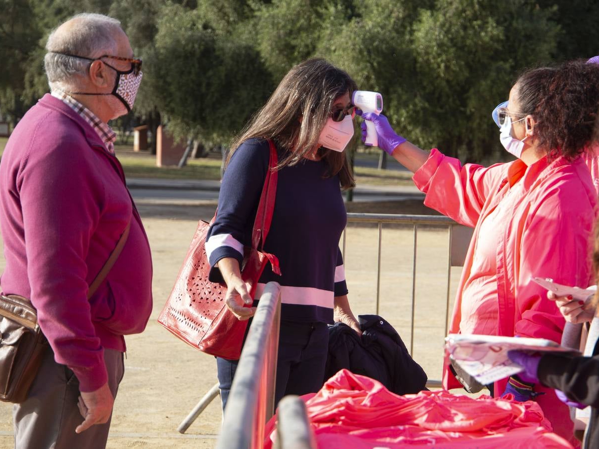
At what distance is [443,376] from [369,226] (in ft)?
43.0

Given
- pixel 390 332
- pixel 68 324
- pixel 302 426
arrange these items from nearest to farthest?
pixel 302 426 → pixel 68 324 → pixel 390 332

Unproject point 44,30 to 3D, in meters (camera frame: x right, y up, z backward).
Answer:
(-9.52, 7.25, -29.21)

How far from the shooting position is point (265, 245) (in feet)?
9.62

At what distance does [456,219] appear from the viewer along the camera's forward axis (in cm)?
380

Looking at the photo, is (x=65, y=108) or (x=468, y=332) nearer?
(x=65, y=108)

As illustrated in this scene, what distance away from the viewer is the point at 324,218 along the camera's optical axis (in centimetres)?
295

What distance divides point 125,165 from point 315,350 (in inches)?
1258

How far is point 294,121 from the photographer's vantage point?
119 inches

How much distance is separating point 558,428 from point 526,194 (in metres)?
0.87

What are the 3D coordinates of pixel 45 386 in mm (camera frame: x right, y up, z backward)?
(-775, -494, -2387)

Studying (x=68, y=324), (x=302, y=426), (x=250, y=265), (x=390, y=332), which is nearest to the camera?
(x=302, y=426)

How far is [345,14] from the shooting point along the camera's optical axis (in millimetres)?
17612

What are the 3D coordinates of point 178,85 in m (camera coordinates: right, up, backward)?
(-2.92, 3.35, -18.84)

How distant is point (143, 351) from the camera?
6.59 meters

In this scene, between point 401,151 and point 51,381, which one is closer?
point 51,381

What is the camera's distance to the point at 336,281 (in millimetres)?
3406

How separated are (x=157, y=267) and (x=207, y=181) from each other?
16.3 m

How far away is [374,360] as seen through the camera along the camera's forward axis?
334 centimetres

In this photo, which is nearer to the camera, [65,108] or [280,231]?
[65,108]

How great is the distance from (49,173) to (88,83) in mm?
425

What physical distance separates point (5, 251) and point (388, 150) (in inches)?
73.1

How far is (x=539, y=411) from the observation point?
88.3 inches
